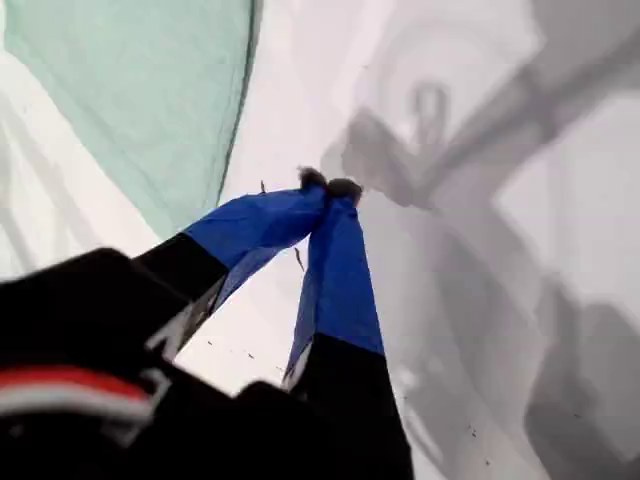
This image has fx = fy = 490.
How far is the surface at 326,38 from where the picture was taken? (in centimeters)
17.9 cm
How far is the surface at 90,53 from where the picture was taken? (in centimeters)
29.2 cm
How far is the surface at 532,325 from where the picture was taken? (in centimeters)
15.7 cm
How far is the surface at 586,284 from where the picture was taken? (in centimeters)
14.3 cm
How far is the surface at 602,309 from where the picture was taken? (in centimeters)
14.2 cm
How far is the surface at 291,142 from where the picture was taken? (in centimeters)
20.5 cm
